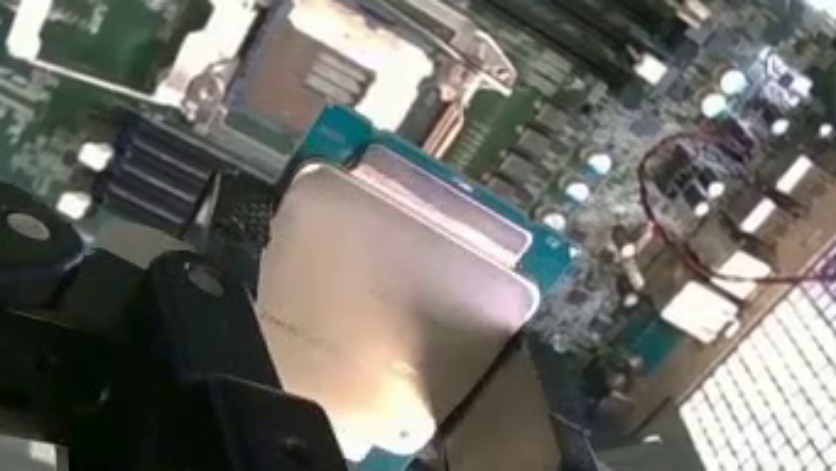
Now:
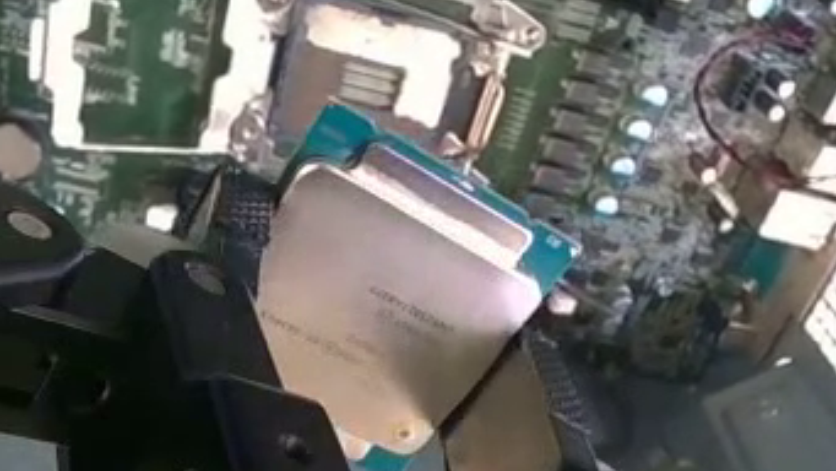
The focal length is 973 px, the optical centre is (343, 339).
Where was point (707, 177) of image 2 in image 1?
[626, 251]
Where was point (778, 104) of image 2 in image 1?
[704, 201]
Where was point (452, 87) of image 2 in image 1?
[415, 103]
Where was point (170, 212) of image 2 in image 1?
[105, 151]
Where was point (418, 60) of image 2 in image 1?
[390, 68]
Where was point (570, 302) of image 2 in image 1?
hidden
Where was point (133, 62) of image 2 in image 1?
out of view
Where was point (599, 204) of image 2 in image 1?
hidden
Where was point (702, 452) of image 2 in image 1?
out of view
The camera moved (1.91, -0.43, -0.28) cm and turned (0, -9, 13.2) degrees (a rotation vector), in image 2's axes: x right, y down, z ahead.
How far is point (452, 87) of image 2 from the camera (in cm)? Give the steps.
Same point in image 1: (415, 103)
Lens distortion: small
Corrected for the turn = (415, 103) rotated by (0, 9, -13.2) degrees = (513, 70)
Parallax in x = 513 − 452 = 61 px
Pixels from centre = 513 − 343 = 170 px
Depth = (focal length × move right − pixels from centre × move ahead) ÷ parallax = (973 × 1.91 − 170 × (-0.28)) ÷ 61 = (1858.43 − (-47.6)) ÷ 61 = 1906.03 ÷ 61 = 31.2 cm
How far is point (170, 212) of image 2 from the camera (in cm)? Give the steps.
Same point in image 1: (105, 151)
Lens distortion: small
Corrected for the turn = (105, 151) rotated by (0, 9, -13.2) degrees = (226, 197)
Parallax in x = 226 − 170 = 56 px
Pixels from centre = 226 − 343 = -117 px
Depth = (focal length × move right − pixels from centre × move ahead) ÷ parallax = (973 × 1.91 − (-117) × (-0.28)) ÷ 56 = (1858.43 − 32.76) ÷ 56 = 1825.67 ÷ 56 = 32.6 cm
